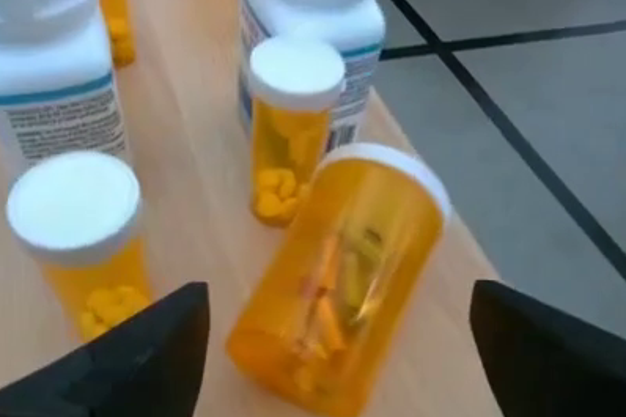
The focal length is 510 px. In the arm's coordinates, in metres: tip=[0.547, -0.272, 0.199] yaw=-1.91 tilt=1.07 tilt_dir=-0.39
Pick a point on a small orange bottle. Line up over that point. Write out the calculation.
Small orange bottle: pixel (310, 337)
Spot straight below the gripper: (329, 331)
Gap right in the picture ≈ -0.004 m
Gap up in the picture ≈ -0.001 m
Picture right, in the arm's axes = (cos(yaw), sin(yaw)) = (cos(-1.91), sin(-1.91)) = (-0.333, -0.943)
Picture up, in the arm's axes = (-sin(yaw), cos(yaw)) = (0.943, -0.333)
Move = gap right · picture right + gap up · picture up = -0.004 · (-0.333, -0.943) + (-0.001) · (0.943, -0.333) = (0.000, 0.004) m
Goal = tip + move = (0.547, -0.272) + (0.000, 0.004) = (0.547, -0.268) m
Distance to move = √(0.000² + 0.004²) = 0.004 m
Lined up before the move (within 0.02 m)? 0.004 < 0.02, so yes
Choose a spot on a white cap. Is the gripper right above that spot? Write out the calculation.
White cap: pixel (73, 208)
Spot straight below the gripper: (329, 331)
Gap right in the picture ≈ -0.056 m
Gap up in the picture ≈ 0.010 m
Picture right, in the arm's axes = (cos(yaw), sin(yaw)) = (cos(-1.91), sin(-1.91)) = (-0.333, -0.943)
Picture up, in the arm's axes = (-sin(yaw), cos(yaw)) = (0.943, -0.333)
Move = gap right · picture right + gap up · picture up = -0.056 · (-0.333, -0.943) + 0.010 · (0.943, -0.333) = (0.028, 0.049) m
Goal = tip + move = (0.547, -0.272) + (0.028, 0.049) = (0.575, -0.223) m
Distance to move = √(0.028² + 0.049²) = 0.056 m
Lined up (within 0.02 m)? 0.056 ≥ 0.02, so no
